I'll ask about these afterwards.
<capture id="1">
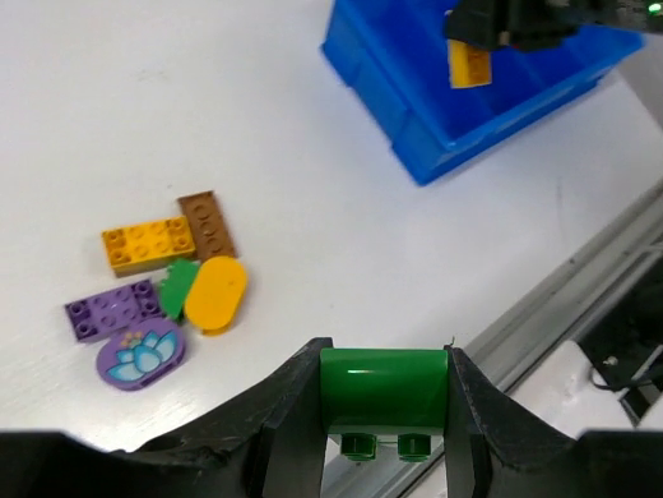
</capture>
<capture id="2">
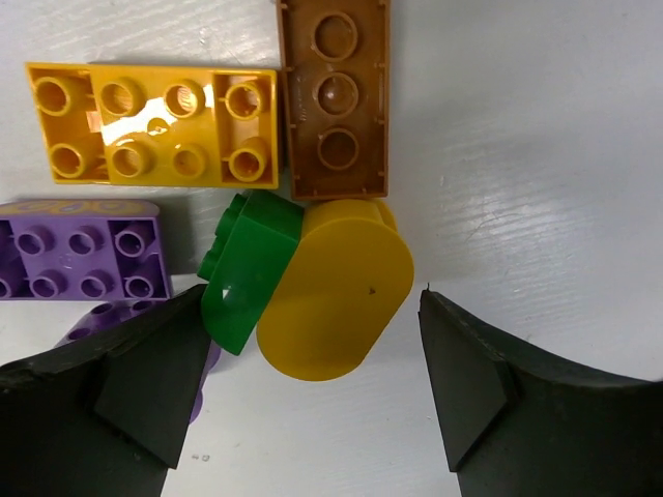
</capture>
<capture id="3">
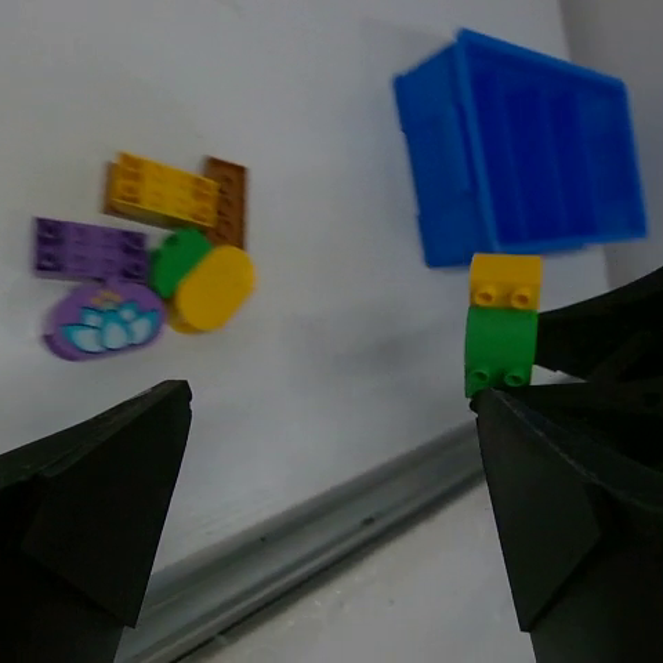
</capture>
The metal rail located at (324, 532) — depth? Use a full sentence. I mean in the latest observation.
Seen from the camera, the metal rail located at (324, 532) lies at a depth of 433 mm.
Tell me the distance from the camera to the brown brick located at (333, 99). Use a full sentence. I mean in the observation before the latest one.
The brown brick located at (333, 99) is at a depth of 123 mm.
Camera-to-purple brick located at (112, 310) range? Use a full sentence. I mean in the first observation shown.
Seen from the camera, the purple brick located at (112, 310) lies at a depth of 382 mm.
